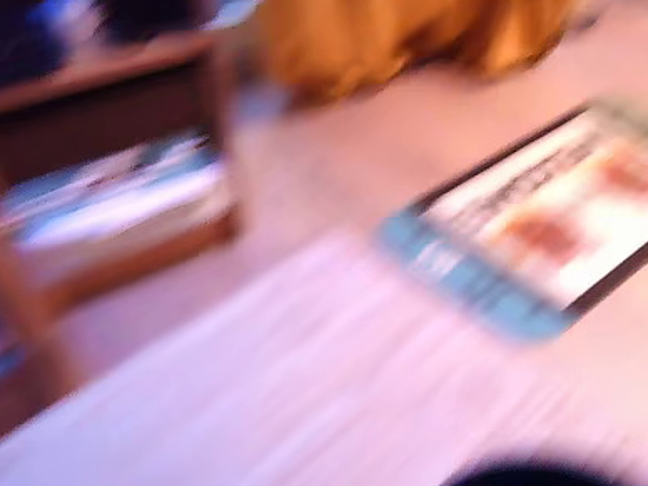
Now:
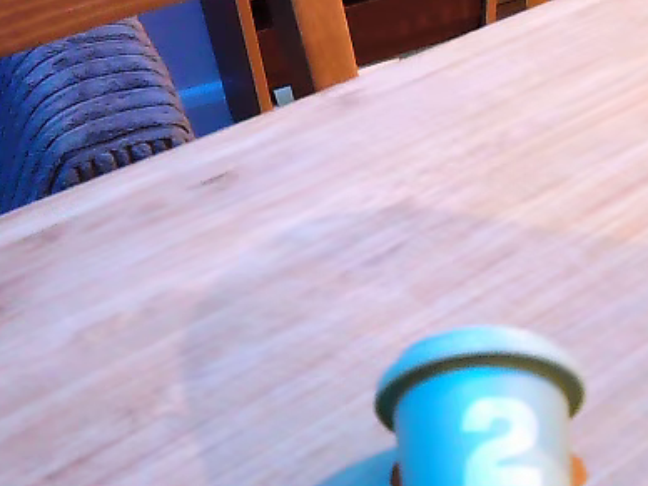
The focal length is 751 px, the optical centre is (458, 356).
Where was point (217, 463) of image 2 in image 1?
out of view
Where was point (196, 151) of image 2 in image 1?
out of view
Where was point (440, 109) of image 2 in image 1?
[84, 463]
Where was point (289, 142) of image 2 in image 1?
out of view
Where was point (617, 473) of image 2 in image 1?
out of view
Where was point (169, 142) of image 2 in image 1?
out of view
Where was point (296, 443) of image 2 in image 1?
out of view
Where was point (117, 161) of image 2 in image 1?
out of view
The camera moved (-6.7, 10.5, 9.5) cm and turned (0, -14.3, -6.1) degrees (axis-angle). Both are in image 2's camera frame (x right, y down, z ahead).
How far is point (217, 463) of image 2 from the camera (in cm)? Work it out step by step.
In image 1: out of view, so can't triangulate
Estimated depth ≈ 14.8 cm
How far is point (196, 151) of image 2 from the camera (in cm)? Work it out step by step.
In image 1: out of view, so can't triangulate
Estimated depth ≈ 21.5 cm
